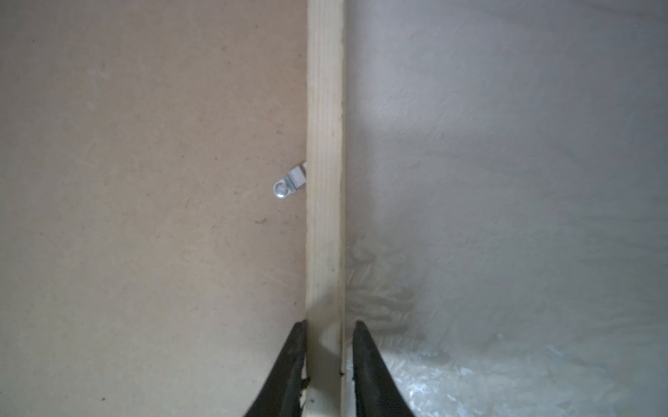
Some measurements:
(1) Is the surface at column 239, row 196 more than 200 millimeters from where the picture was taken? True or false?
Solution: False
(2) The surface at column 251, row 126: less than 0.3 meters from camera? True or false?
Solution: True
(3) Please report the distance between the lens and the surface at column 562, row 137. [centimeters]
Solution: About 10.1 centimeters.
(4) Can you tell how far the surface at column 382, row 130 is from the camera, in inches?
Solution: Looks like 4.3 inches.
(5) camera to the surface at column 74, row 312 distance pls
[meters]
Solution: The surface at column 74, row 312 sits about 0.126 meters away.
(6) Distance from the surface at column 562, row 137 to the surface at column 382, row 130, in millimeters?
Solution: Around 77 millimeters.
